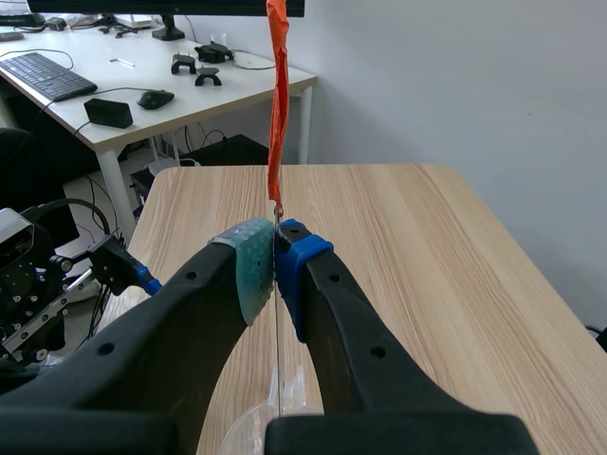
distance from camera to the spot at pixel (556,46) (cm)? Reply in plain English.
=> Looks like 72.8 centimetres.
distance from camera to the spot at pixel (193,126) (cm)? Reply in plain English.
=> Looks like 159.0 centimetres.
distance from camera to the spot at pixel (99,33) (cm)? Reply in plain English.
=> Looks like 162.2 centimetres.
